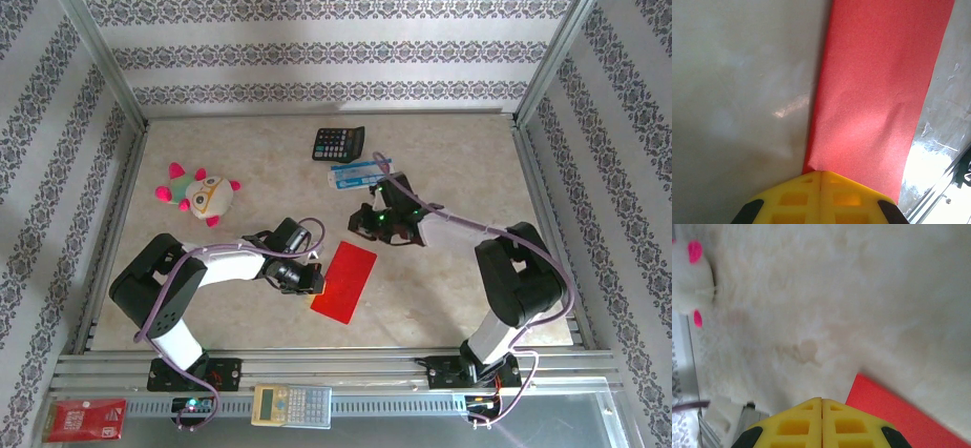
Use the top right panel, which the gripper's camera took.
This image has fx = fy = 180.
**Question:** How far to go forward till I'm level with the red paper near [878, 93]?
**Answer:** The red paper near [878, 93]: 1.0 in.

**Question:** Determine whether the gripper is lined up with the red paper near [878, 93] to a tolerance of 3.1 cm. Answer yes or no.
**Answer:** no

